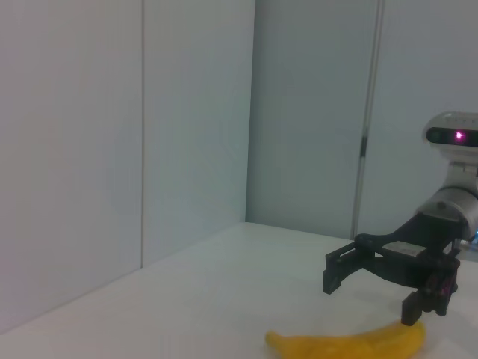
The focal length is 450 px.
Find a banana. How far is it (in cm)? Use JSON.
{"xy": [351, 346], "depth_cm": 46.1}
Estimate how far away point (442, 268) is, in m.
0.443
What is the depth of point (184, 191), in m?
0.799
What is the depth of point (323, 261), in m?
0.802
